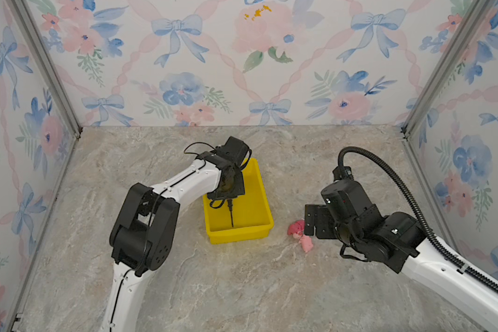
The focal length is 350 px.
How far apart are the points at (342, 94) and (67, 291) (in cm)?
99.9
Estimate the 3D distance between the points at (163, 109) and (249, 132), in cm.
31.0
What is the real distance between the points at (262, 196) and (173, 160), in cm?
34.1
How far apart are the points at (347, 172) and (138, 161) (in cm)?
69.2
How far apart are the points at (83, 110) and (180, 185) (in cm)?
72.7
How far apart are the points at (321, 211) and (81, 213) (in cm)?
69.1
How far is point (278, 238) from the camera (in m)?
0.965
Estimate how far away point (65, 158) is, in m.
1.210
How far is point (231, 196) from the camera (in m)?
0.927
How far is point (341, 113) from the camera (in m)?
1.219
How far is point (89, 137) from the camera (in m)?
1.210
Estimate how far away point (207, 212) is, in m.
0.933
